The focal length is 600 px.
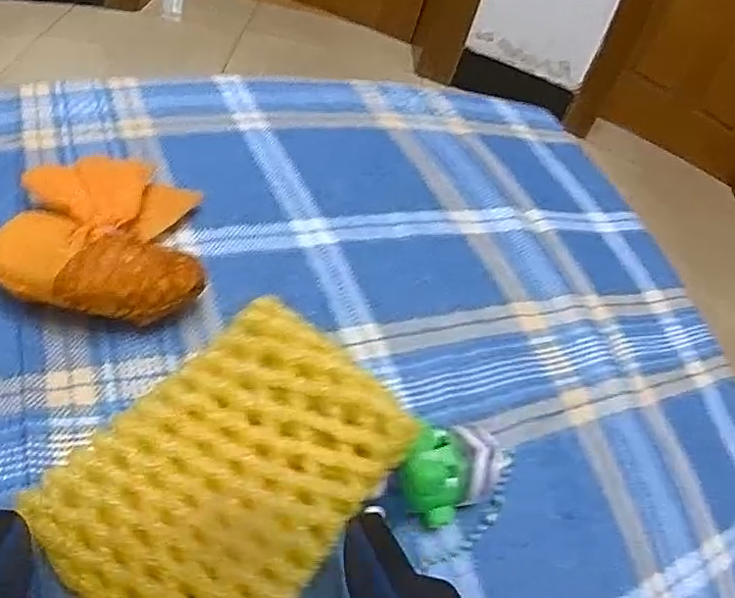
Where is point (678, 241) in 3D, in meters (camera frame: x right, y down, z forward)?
(0.888, -0.177, 1.532)

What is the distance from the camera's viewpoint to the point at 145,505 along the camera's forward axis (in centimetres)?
11.2

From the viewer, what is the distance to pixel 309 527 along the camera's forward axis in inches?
4.71

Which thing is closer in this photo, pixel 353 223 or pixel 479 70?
pixel 353 223

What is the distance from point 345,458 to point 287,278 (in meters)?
0.076

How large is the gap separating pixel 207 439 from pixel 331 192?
125mm

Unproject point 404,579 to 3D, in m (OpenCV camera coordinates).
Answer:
(0.008, 0.047, 0.095)

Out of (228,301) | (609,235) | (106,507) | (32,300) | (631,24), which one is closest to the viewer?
(106,507)

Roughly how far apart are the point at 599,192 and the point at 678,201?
65.96 inches

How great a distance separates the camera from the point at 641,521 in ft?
0.567

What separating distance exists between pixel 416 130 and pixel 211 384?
0.185 meters

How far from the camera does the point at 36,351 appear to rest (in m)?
0.144

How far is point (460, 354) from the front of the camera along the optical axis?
0.191m

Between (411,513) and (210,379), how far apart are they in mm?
63

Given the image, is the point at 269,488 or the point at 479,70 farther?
the point at 479,70

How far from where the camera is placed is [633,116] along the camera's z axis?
186.1 centimetres

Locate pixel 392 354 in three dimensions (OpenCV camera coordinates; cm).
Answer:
(0.8, 1.6, 18.2)

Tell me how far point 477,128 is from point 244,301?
17.6cm

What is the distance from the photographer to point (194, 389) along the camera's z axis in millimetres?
129

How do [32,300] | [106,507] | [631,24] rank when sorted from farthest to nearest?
1. [631,24]
2. [32,300]
3. [106,507]

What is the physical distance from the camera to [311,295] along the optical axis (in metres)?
0.187

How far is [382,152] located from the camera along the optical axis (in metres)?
0.254

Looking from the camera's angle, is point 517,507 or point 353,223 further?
point 353,223
